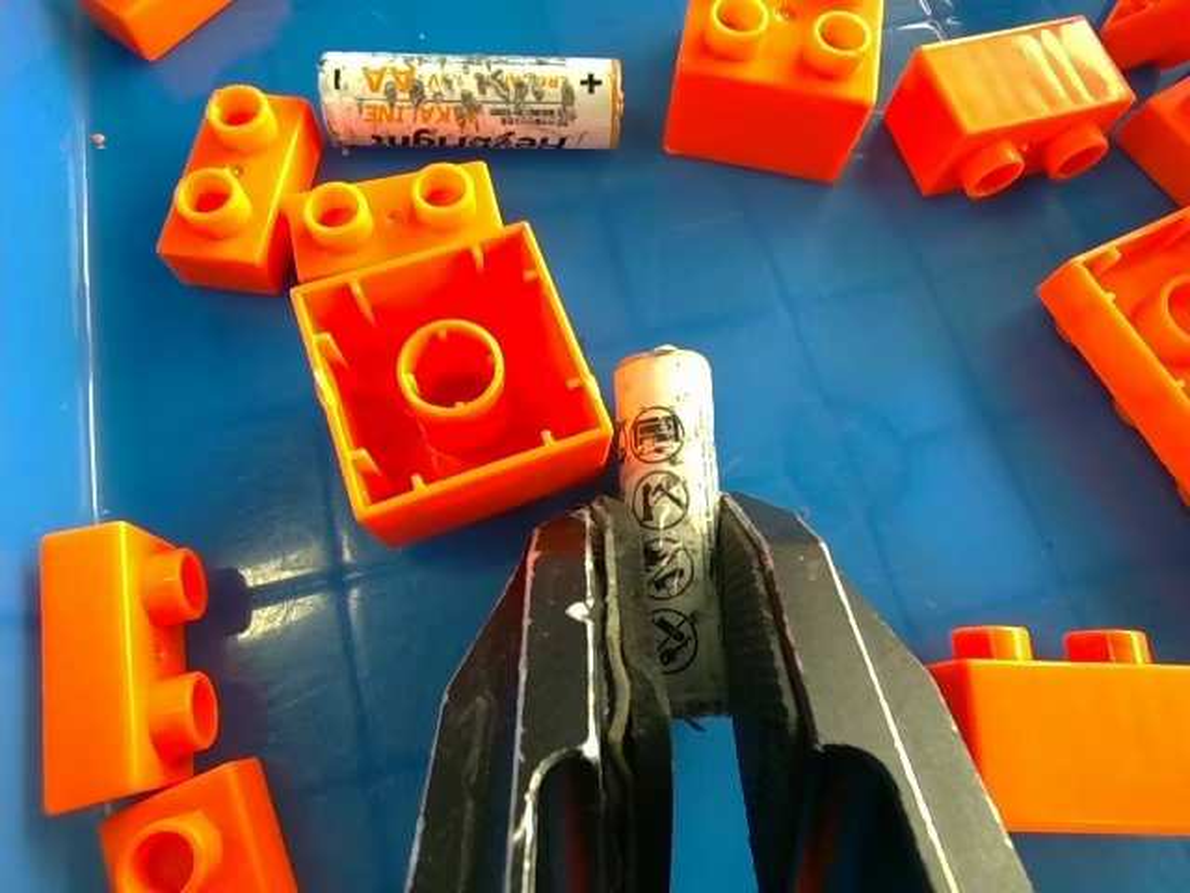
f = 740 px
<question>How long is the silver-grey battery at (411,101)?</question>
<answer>My estimate is 1.9 inches.</answer>
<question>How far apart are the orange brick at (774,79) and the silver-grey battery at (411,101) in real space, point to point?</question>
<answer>That's roughly 2.3 inches.</answer>
